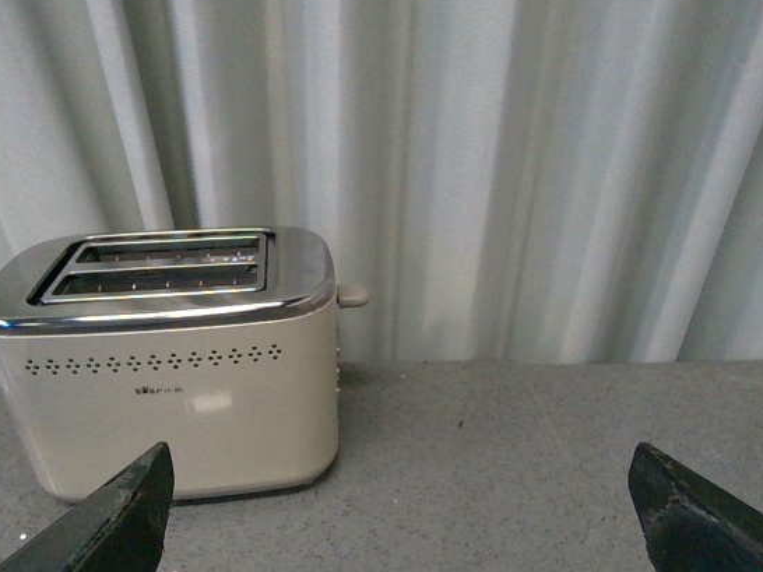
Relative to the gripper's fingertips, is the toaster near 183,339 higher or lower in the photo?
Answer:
higher
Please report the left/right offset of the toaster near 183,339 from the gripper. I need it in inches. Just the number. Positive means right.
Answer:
-4.5
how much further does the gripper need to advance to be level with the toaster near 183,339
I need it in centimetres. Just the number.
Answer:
23.4
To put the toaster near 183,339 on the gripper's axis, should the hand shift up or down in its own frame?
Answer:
down
